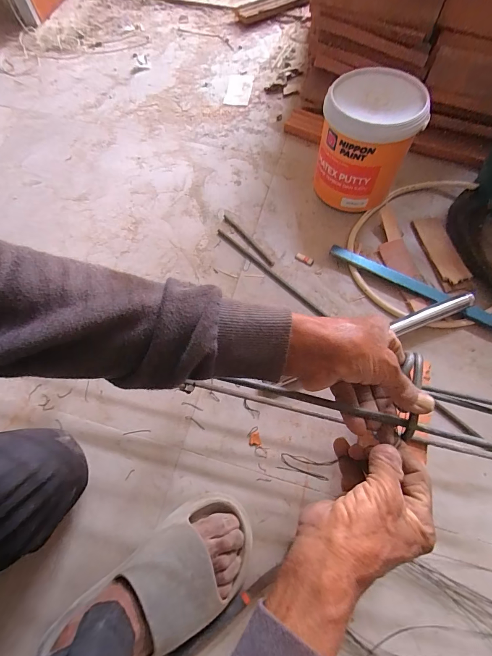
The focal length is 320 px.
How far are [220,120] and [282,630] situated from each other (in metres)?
0.840

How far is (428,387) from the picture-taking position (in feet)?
1.264

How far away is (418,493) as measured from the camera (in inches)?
9.98

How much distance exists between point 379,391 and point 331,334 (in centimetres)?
11.4

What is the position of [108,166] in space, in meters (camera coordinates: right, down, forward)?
(-0.289, -0.341, 0.666)

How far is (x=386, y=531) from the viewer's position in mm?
222

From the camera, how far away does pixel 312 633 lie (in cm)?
19.7

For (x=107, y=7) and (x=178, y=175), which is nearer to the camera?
(x=178, y=175)

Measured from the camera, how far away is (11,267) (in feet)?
0.600

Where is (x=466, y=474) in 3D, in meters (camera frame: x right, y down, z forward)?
(0.306, 0.203, 0.438)

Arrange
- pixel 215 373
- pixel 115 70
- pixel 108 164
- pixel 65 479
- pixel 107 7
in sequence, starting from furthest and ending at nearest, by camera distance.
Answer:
pixel 107 7 → pixel 115 70 → pixel 108 164 → pixel 65 479 → pixel 215 373

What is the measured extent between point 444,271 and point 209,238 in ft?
1.385

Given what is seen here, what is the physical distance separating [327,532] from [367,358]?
129mm

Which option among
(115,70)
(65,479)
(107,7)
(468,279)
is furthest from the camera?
(107,7)

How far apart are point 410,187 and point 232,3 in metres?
0.740

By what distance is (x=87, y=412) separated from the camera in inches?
18.74

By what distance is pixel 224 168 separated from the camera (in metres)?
0.660

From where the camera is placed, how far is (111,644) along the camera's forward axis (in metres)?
0.213

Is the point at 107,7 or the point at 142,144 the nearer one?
the point at 142,144

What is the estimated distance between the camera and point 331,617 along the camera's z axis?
19.8cm

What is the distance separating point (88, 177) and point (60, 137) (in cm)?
14.2

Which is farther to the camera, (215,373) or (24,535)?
(24,535)

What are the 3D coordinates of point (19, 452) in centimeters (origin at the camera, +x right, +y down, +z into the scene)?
(-25.2, 13.8, 35.1)
